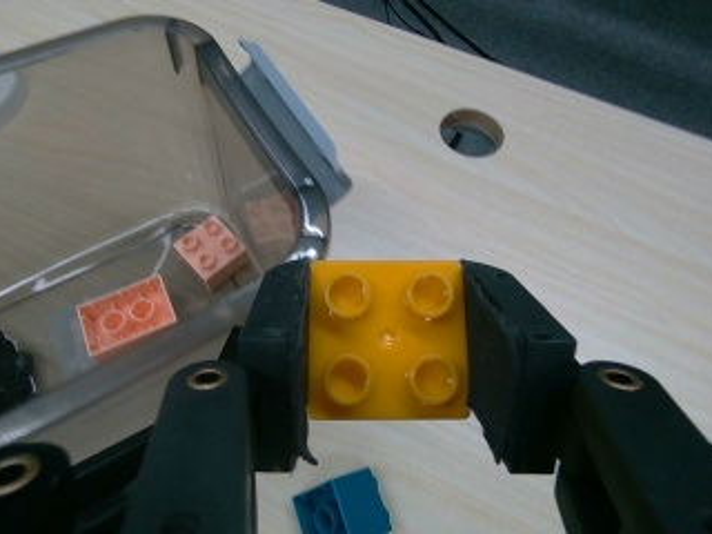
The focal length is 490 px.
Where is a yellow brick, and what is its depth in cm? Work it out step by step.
Pixel: (386, 305)
Endpoints: (388, 263), (388, 417)
Span in pixels = 417 − 263 = 154 px
Real span ≈ 3.0 cm
Depth = focal length × real span ÷ span in pixels = 490 × 3.0 ÷ 154 = 9.5 cm
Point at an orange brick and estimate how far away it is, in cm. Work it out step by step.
Pixel: (132, 312)
Endpoints: (83, 334), (168, 300)
Span in pixels = √((168 − 83)² + (334 − 300)²) = 92 px
Real span ≈ 4.7 cm
Depth = focal length × real span ÷ span in pixels = 490 × 4.7 ÷ 92 = 25.0 cm
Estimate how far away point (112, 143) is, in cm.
26.4
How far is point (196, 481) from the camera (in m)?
0.051
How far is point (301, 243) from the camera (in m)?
0.173
